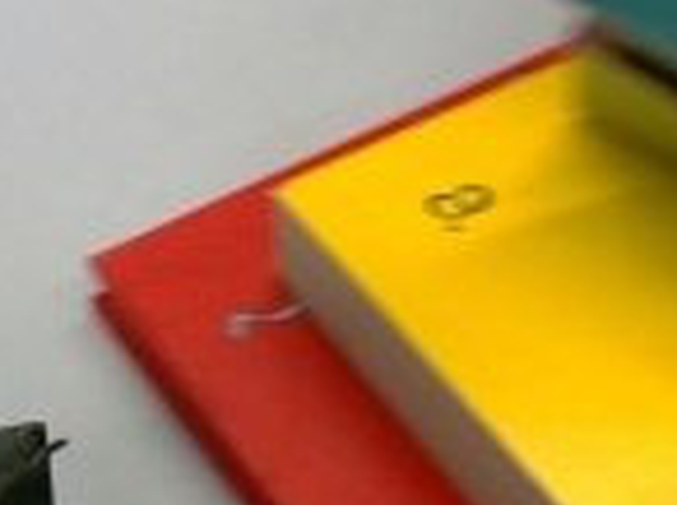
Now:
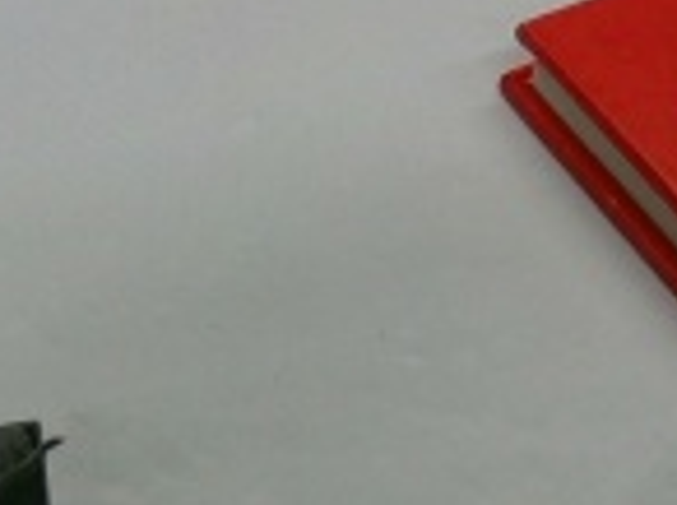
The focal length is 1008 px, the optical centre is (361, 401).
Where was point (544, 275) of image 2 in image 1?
[118, 475]
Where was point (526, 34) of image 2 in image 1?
[93, 265]
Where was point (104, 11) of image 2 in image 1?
out of view
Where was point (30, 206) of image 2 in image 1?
out of view
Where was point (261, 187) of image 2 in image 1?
out of view
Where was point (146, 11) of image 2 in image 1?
out of view
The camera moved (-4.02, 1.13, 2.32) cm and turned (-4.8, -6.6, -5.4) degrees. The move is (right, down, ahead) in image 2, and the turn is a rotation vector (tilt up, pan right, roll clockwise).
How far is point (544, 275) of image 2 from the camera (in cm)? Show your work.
Same point in image 1: (118, 475)
Lens distortion: small
With the camera's turn undone = (118, 475) rotated by (4.8, 6.6, 5.4) degrees = (236, 373)
Parallax in x = 236 - 544 = -308 px
Pixels from centre = 236 - 361 = -125 px
Depth = (focal length * move right - pixels from centre * move ahead) / parallax = (1008 * (-4.02) - (-125) * 2.32) / (-308) = (-4052.16 - (-290)) / (-308) = -3762.16 / (-308) = 12.2 cm
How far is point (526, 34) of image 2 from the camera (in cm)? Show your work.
Same point in image 1: (93, 265)
Lens distortion: small
With the camera's turn undone = (93, 265) rotated by (4.8, 6.6, 5.4) degrees = (229, 163)
Parallax in x = 229 - 526 = -297 px
Pixels from centre = 229 - 361 = -132 px
Depth = (focal length * move right - pixels from centre * move ahead) / parallax = (1008 * (-4.02) - (-132) * 2.32) / (-297) = (-4052.16 - (-306.24)) / (-297) = -3745.92 / (-297) = 12.6 cm
